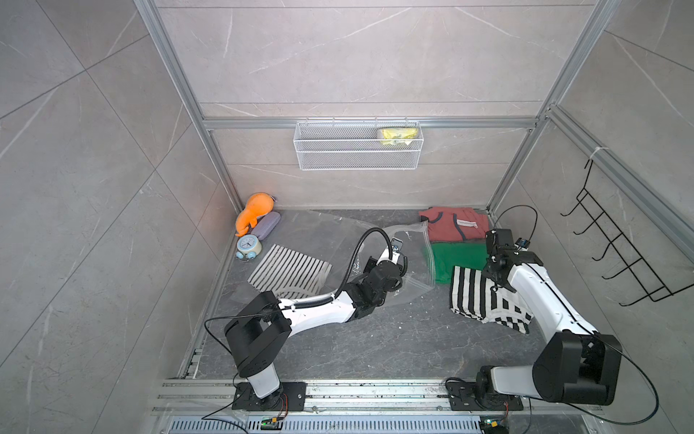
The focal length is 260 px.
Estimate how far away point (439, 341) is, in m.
0.852
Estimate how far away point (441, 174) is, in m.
1.121
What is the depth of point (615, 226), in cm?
68.6
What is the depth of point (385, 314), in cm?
90.9
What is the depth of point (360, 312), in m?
0.609
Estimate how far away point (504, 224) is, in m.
1.210
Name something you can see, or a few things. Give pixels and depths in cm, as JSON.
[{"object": "black wire hook rack", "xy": [631, 259], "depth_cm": 65.9}]
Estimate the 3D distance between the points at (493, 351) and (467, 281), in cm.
23.9
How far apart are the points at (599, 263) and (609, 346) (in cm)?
42.7
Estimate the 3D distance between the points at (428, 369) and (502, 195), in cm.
82.4
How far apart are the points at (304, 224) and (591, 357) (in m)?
0.988
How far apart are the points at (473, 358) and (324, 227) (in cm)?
73.7
